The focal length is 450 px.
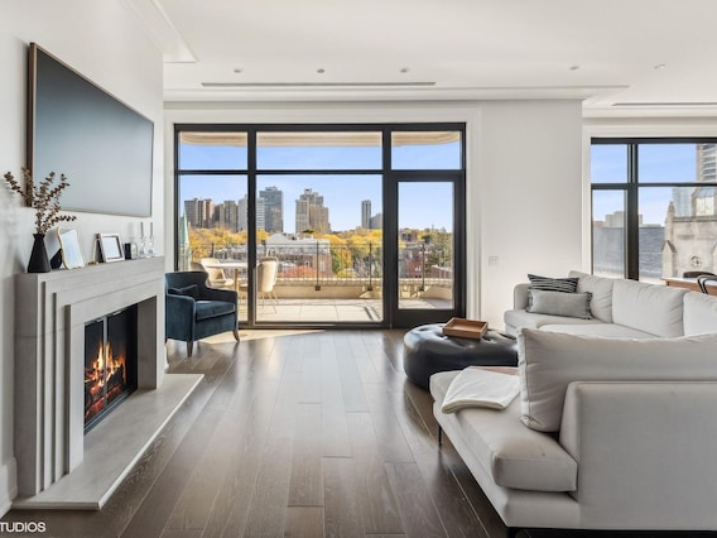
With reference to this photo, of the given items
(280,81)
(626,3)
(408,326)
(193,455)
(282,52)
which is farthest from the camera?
(408,326)

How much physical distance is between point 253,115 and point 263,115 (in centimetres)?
13

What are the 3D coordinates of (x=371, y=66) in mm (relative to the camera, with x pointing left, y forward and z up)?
(-138, 4865, 2174)

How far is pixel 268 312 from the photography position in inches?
244

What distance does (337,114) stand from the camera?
5955 mm

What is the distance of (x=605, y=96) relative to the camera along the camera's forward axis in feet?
19.5

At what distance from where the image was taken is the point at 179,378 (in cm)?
383

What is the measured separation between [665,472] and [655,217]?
6429mm

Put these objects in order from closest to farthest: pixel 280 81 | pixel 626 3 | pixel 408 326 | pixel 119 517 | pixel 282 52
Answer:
1. pixel 119 517
2. pixel 626 3
3. pixel 282 52
4. pixel 280 81
5. pixel 408 326

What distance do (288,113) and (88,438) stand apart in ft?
14.8

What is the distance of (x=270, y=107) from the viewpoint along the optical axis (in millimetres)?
5864

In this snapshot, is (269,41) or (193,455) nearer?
(193,455)

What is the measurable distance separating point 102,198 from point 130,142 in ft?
2.05

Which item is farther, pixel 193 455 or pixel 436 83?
pixel 436 83

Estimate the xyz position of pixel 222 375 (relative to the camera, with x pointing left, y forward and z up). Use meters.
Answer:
(1.21, 3.99, -0.95)

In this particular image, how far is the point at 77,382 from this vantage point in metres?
2.29

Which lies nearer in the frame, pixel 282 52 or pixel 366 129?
pixel 282 52

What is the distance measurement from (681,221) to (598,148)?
1.64m

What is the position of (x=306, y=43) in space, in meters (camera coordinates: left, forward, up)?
(0.50, 4.28, 2.13)

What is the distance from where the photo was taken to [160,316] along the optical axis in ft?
12.1

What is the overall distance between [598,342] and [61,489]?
2.46 metres

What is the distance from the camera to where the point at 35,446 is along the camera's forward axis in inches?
80.3

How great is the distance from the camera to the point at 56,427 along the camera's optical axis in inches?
84.0
